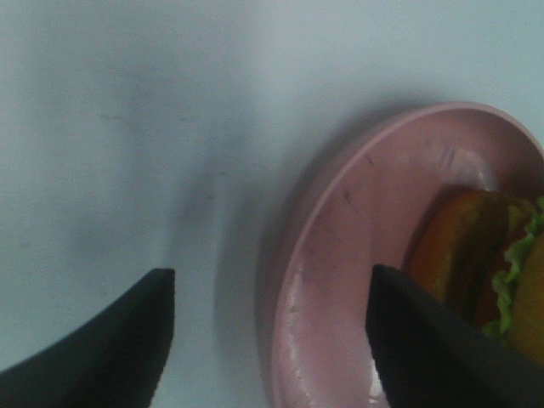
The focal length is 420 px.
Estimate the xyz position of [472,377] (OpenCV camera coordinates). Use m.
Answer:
(0.031, 0.030, 0.067)

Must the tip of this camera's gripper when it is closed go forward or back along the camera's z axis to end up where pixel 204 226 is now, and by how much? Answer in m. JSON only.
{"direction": "forward", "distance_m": 0.055}

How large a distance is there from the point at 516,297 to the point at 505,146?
0.091 meters

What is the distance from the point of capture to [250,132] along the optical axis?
0.181 m

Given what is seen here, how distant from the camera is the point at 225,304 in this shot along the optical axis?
0.606 ft

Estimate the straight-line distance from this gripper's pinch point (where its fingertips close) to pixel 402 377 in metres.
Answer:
0.039

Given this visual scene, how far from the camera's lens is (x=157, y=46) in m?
0.157

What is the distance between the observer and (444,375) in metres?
0.076

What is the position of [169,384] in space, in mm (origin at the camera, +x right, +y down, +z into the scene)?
(-42, 81, 176)

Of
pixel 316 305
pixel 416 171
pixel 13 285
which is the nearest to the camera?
pixel 13 285

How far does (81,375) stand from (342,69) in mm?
173

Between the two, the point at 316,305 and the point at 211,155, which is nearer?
the point at 211,155

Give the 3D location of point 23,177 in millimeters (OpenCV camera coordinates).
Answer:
(-81, -4, 140)

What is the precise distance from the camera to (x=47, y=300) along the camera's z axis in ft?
0.487

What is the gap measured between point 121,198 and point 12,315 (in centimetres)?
5.2

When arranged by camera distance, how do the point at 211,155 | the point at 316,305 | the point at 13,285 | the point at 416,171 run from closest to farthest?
the point at 13,285 → the point at 211,155 → the point at 316,305 → the point at 416,171

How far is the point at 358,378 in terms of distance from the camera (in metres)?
0.225

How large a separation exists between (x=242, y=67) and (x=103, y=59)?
0.054 metres

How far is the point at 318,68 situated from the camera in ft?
0.643

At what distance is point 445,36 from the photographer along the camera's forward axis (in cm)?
24.0

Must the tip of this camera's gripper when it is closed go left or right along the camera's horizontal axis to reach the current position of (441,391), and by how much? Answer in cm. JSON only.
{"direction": "right", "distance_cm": 3.0}

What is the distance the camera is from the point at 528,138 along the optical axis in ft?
0.734

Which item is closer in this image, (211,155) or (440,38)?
(211,155)

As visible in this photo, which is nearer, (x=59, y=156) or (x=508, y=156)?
(x=59, y=156)

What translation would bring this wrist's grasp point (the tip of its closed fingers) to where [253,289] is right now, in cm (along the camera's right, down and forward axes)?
(-0.8, 1.4, 7.1)

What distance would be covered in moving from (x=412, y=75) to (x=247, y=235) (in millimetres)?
126
